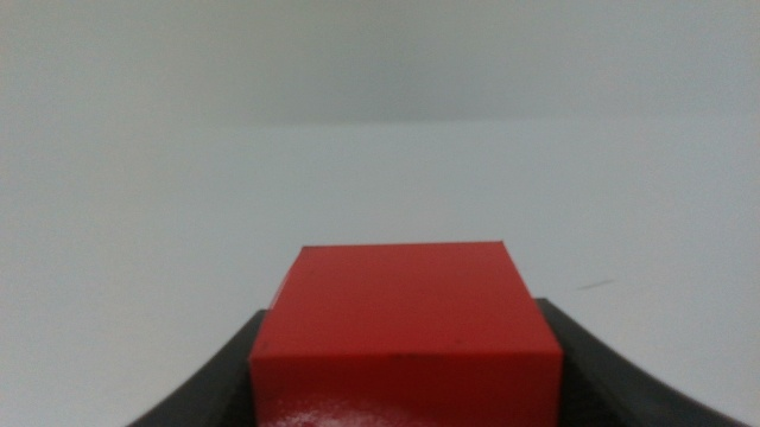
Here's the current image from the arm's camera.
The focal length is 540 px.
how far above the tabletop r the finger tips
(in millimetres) 98
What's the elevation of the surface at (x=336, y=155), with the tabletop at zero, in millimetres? 0
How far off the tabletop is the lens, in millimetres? 209
